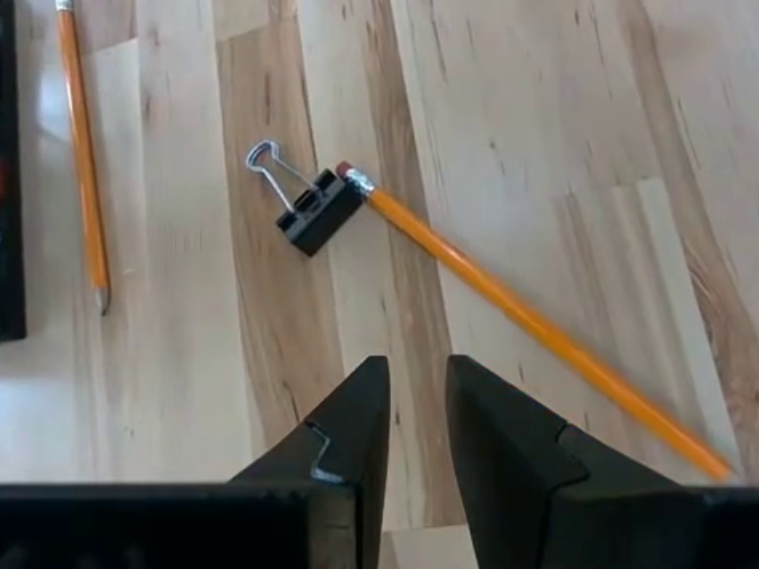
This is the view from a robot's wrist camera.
Which way, left or right in the image, would the black binder clip at (305, 202) be shoved if the orange pencil at (537, 327) were pushed straight into it? -> left
Which direction, left or right, is a sideways-moving arm going if it passes over the black binder clip at (305, 202) before the orange pencil at (537, 327)? -> right
